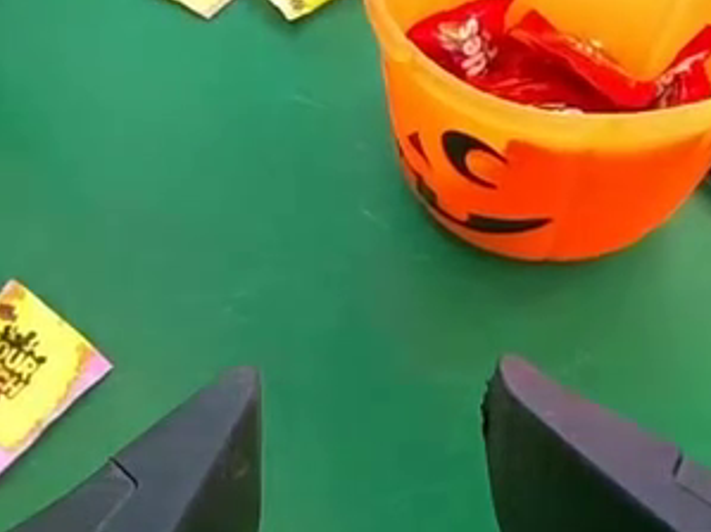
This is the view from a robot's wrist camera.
A string stretched from point x=238, y=108 to the red candy at x=557, y=60 would measure 186 millimetres.
The red candy at x=557, y=60 sits 389 millimetres from the camera.
The distance between the lens and point x=238, y=108 is 464 millimetres.
Out of point x=581, y=416 and point x=531, y=60, closest to the camera is point x=581, y=416.
